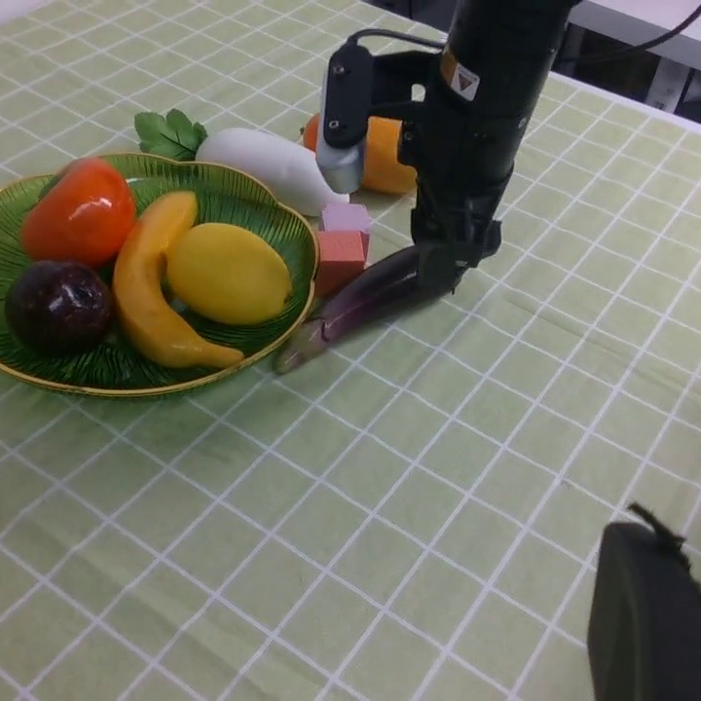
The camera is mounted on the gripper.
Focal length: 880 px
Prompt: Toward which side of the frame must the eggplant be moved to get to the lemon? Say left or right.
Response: left

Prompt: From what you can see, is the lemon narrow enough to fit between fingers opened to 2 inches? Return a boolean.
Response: false

